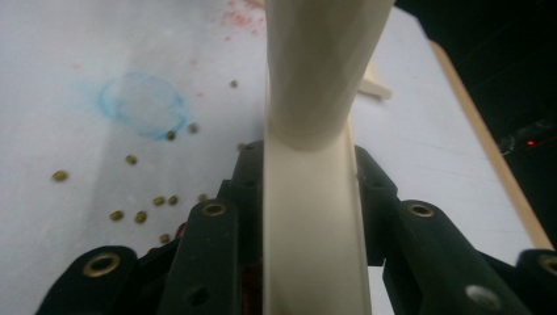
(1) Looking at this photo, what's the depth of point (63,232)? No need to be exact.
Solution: Point (63,232) sits about 12 cm away.
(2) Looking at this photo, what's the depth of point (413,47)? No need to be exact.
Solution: Point (413,47) sits about 41 cm away.
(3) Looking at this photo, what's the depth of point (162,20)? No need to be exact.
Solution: Point (162,20) sits about 21 cm away.
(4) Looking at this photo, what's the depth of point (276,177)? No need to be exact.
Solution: Point (276,177) sits about 8 cm away.
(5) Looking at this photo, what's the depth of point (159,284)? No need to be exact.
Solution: Point (159,284) sits about 6 cm away.
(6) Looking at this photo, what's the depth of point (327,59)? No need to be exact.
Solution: Point (327,59) sits about 6 cm away.
